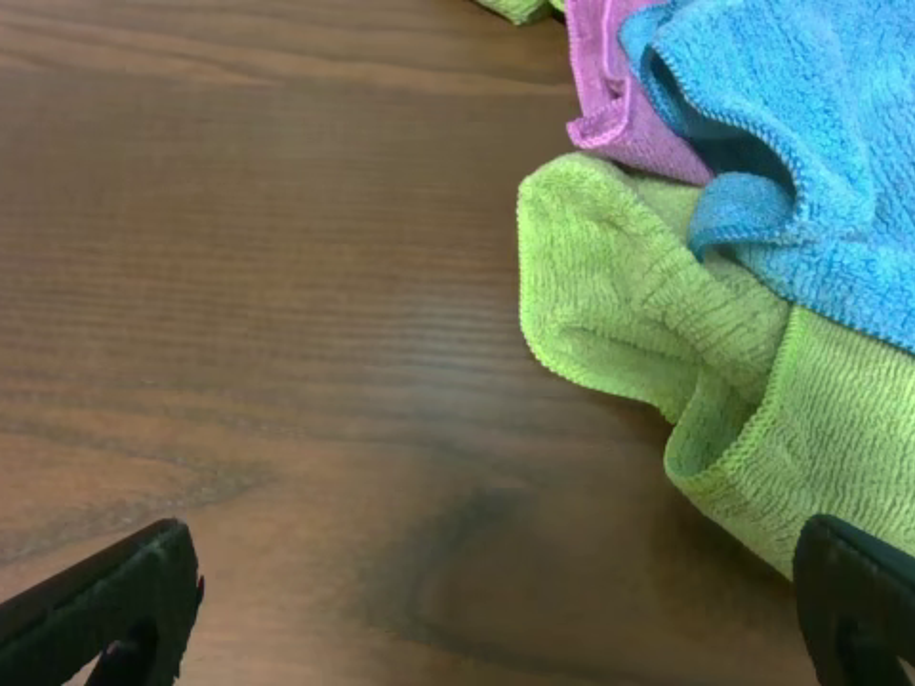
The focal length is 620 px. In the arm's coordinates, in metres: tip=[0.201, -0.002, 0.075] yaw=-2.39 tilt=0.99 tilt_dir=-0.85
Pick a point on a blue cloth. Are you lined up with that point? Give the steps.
Blue cloth: at (811, 88)
Going straight down, the gripper lands at: (469, 636)
Error right in the image ≈ 0.100 m
Error up in the image ≈ 0.146 m
Image right, in the arm's axes = (cos(yaw), sin(yaw)) = (cos(-2.39), sin(-2.39)) = (-0.731, -0.683)
Image up, in the arm's axes = (-sin(yaw), cos(yaw)) = (0.683, -0.731)
Move = error right × image right + error up × image up = 0.100 × (-0.731, -0.683) + 0.146 × (0.683, -0.731) = (0.027, -0.175) m
New position = tip + move = (0.201, -0.002) + (0.027, -0.175) = (0.228, -0.177) m
Length of the move = √(0.027² + (-0.175)²) = 0.177 m
Lined up (within 0.02 m)? 0.177 ≥ 0.02, so no
